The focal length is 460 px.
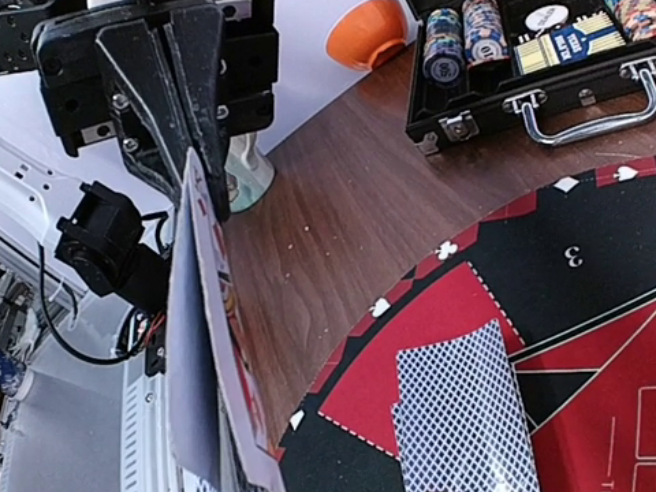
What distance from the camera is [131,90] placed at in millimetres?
137

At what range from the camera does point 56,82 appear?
149mm

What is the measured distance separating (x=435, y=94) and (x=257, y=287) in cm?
24.0

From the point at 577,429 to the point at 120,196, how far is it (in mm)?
429

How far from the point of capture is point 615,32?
0.956 ft

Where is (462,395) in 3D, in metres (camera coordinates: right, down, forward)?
(0.068, 0.075, 0.219)

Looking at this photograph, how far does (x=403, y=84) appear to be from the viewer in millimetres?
488

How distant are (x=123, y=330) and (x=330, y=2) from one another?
472mm

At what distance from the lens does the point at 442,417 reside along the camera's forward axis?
215mm

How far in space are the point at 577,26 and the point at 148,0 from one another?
340 millimetres

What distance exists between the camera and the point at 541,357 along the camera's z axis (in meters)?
0.222

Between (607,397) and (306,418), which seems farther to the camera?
(306,418)

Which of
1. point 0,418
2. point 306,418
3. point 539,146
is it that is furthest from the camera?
point 0,418

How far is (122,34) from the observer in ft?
0.465

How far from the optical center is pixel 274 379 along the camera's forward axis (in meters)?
0.336

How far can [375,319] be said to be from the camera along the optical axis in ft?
1.013

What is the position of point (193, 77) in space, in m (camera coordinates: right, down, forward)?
(-0.044, -0.055, 0.140)

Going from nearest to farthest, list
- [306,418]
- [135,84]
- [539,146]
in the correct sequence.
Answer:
1. [135,84]
2. [306,418]
3. [539,146]

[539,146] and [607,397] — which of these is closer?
[607,397]

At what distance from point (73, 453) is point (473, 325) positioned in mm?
464

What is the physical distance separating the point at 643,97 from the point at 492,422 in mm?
262

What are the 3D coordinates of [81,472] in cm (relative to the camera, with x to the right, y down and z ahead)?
(-26.9, 24.0, 41.2)

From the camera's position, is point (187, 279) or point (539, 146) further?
point (539, 146)
